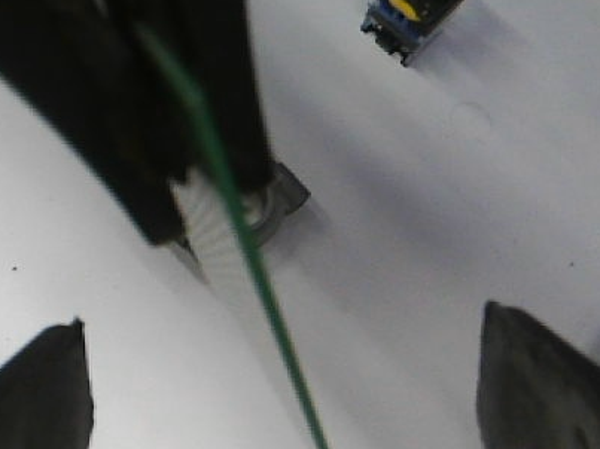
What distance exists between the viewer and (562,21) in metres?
0.374

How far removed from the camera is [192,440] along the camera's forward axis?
266mm

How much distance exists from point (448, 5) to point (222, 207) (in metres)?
0.261

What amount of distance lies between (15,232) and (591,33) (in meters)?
0.293

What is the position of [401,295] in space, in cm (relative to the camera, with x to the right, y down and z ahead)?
(4.1, 2.8, 30.3)

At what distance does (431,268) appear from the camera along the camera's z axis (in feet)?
1.018

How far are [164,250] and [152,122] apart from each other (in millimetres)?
217

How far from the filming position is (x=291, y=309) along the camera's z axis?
11.42 inches

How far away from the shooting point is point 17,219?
0.278 m

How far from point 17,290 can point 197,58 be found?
0.221 m

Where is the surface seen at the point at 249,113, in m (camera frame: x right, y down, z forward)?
(-0.006, -0.012, 0.079)

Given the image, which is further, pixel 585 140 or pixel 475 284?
pixel 585 140

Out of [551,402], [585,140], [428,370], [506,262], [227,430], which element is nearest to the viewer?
[551,402]

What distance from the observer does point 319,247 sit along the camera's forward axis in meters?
0.302

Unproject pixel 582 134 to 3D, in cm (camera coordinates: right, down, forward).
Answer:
(13.3, -4.3, 35.2)

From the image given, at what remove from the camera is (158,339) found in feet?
0.902

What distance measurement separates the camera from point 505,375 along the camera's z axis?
0.350 ft

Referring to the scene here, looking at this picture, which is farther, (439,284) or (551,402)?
(439,284)

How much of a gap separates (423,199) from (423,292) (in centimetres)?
4.1

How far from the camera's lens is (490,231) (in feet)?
1.059

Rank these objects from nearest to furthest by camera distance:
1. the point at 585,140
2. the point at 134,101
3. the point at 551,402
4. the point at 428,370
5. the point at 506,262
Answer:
the point at 134,101 → the point at 551,402 → the point at 428,370 → the point at 506,262 → the point at 585,140

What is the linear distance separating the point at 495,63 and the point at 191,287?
0.185 metres

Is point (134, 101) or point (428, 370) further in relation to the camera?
point (428, 370)
